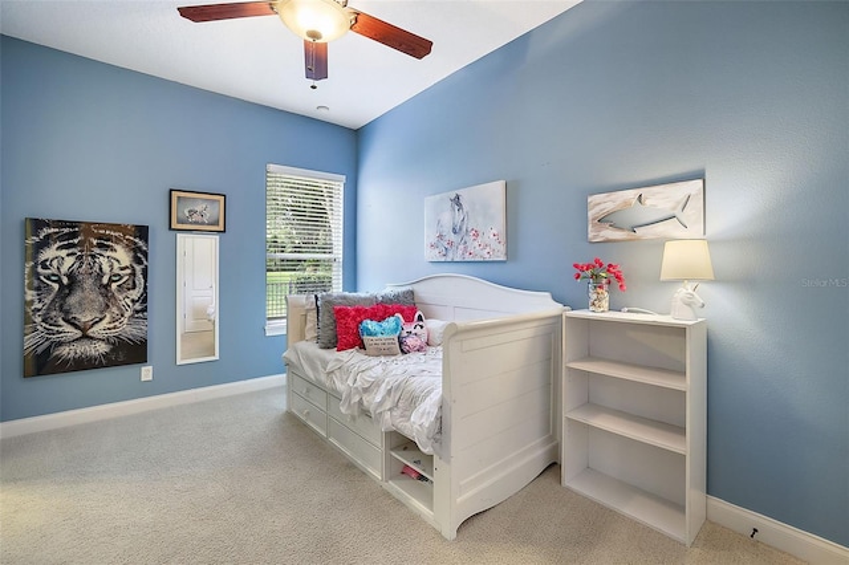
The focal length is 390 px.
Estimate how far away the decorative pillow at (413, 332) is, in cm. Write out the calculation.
Edge pixels: (416, 310), (416, 352)
Actual size ≈ 30.1 cm
Apparent size = 352 − 310 = 42 px
Distance = focal length × actual size / apparent size = 390 × 30.1 / 42 = 279.5 cm
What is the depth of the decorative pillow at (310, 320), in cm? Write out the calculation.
Edge pixels: (311, 294), (311, 340)
Actual size ≈ 37.2 cm
Apparent size = 340 − 294 = 46 px
Distance = focal length × actual size / apparent size = 390 × 37.2 / 46 = 315.4 cm
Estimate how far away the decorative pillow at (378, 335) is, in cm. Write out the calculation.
Edge pixels: (358, 328), (403, 328)
Actual size ≈ 31.2 cm
Apparent size = 403 − 358 = 45 px
Distance = focal length × actual size / apparent size = 390 × 31.2 / 45 = 270.4 cm
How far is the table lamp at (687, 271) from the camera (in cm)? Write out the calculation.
Edge pixels: (686, 239), (688, 320)
Actual size ≈ 37.2 cm
Apparent size = √((688 − 686)² + (320 − 239)²) = 81 px
Distance = focal length × actual size / apparent size = 390 × 37.2 / 81 = 179.1 cm
